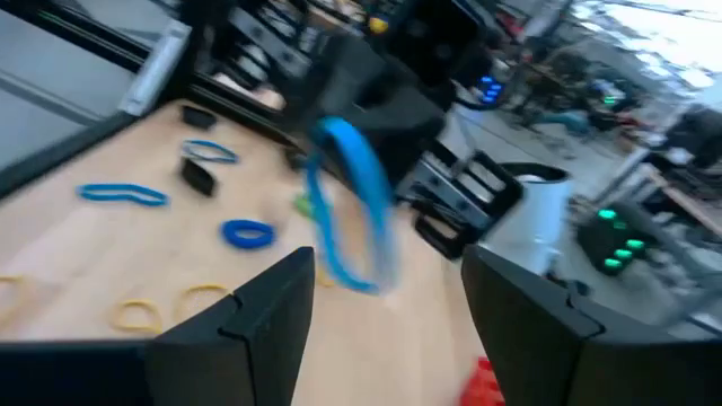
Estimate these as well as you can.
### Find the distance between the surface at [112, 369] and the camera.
Roughly 3.3 centimeters.

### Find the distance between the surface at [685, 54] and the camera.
Roughly 380.5 centimeters.

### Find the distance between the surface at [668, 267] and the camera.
Roughly 306.3 centimeters.

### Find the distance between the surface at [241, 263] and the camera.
Roughly 38.9 centimeters.

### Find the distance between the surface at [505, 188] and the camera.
Roughly 20.6 centimeters.

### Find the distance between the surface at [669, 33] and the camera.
Roughly 385.1 centimeters.

